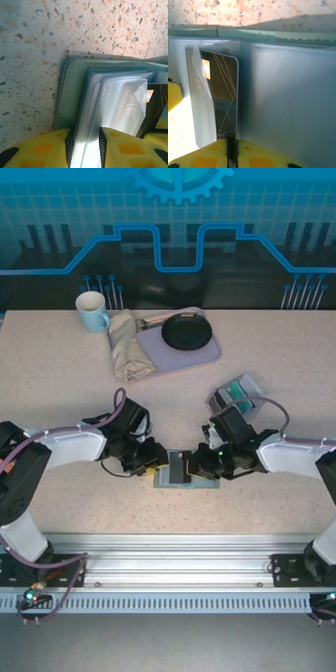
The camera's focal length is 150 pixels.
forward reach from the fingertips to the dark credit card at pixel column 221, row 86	16 millimetres.
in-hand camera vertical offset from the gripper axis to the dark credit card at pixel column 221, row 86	Up 34 millimetres.
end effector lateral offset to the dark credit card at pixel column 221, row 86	Left 7 millimetres.
